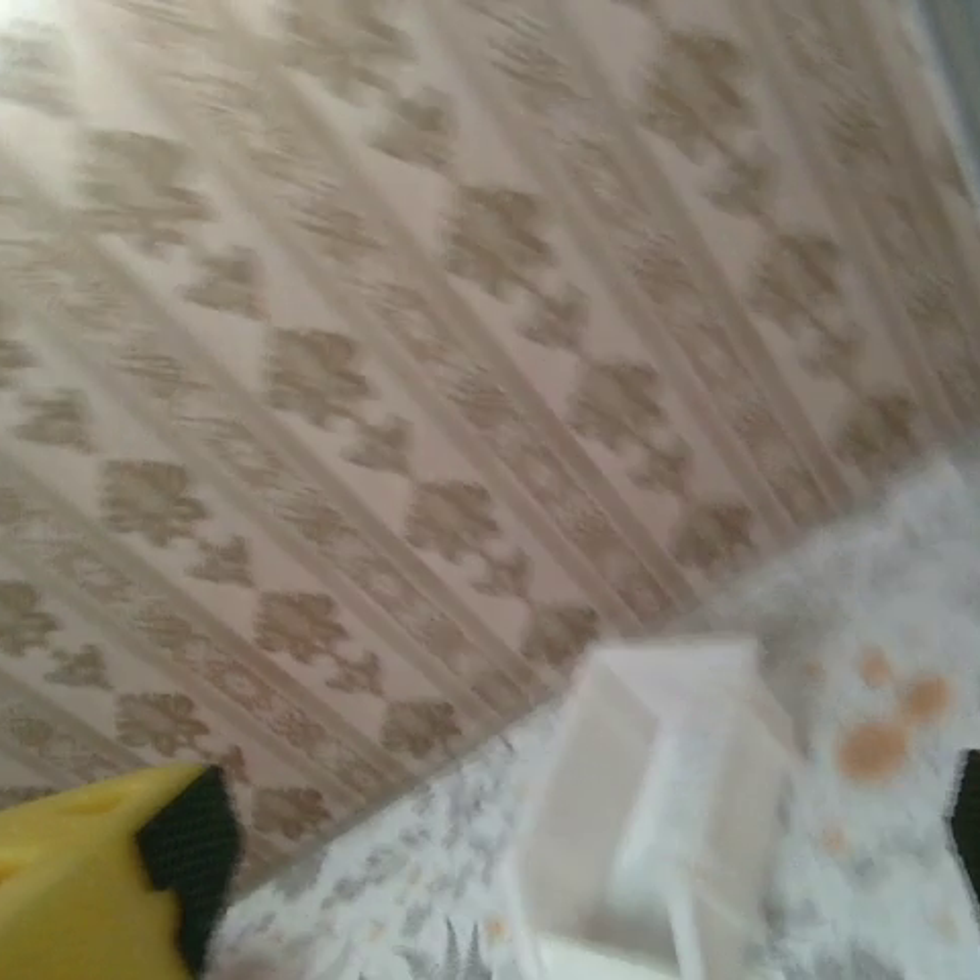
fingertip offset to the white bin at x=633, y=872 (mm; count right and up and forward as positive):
[30, -326, 254]
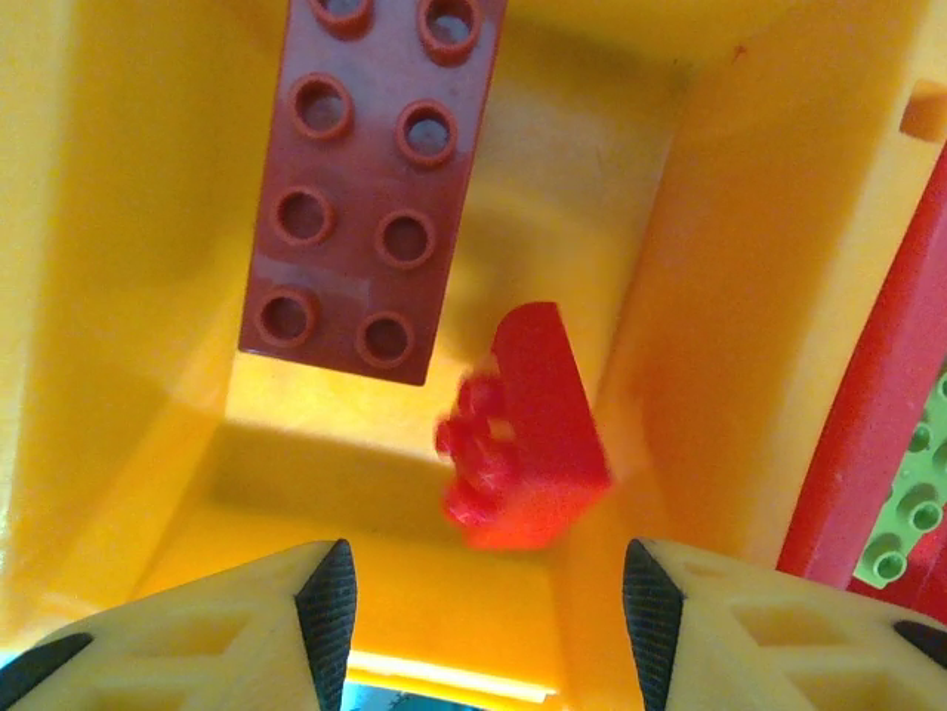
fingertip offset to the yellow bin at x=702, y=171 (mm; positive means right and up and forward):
[47, 53, 62]
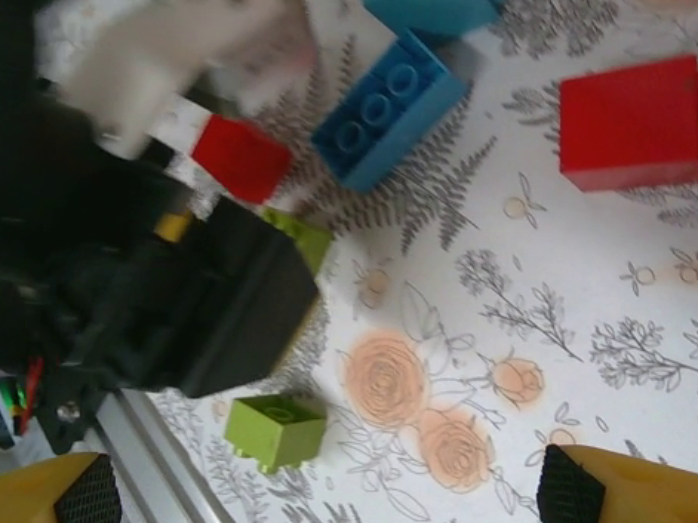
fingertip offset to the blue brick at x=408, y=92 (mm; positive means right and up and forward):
[35, 32, 171]
